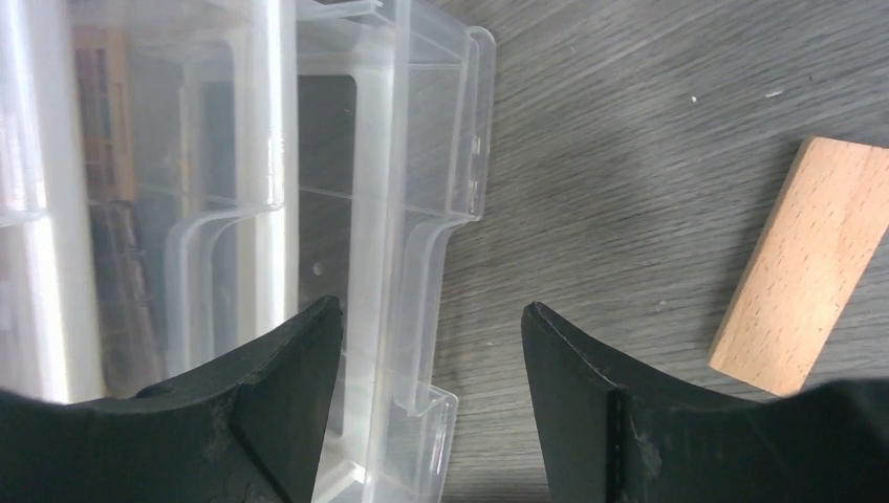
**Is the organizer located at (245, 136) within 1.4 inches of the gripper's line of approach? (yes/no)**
no

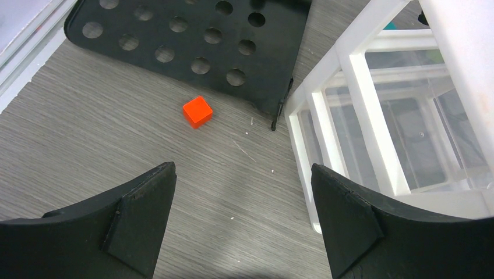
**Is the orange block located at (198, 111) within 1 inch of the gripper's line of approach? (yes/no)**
no

